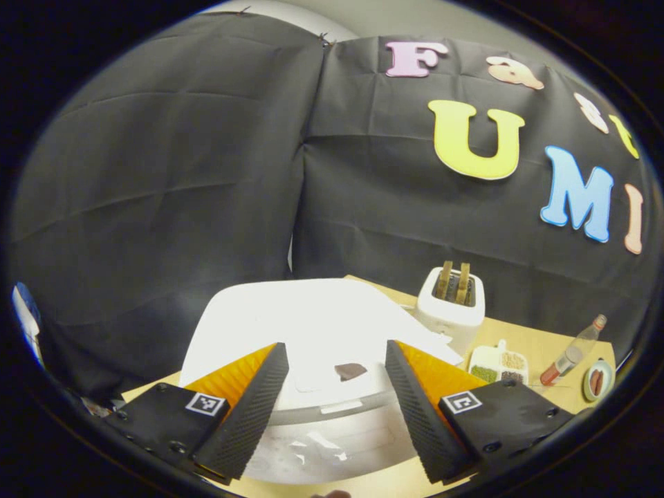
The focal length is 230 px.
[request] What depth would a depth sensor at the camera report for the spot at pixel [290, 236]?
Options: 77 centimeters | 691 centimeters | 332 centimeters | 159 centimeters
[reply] 77 centimeters
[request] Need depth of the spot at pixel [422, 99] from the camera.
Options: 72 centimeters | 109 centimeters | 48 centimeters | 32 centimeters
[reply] 48 centimeters
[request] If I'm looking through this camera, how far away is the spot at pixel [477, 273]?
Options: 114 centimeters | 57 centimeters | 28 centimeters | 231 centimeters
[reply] 57 centimeters
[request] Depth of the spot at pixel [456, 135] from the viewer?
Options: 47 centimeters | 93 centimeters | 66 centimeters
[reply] 47 centimeters
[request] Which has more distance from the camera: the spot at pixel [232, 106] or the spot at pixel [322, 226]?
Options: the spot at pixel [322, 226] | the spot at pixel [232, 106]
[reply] the spot at pixel [322, 226]
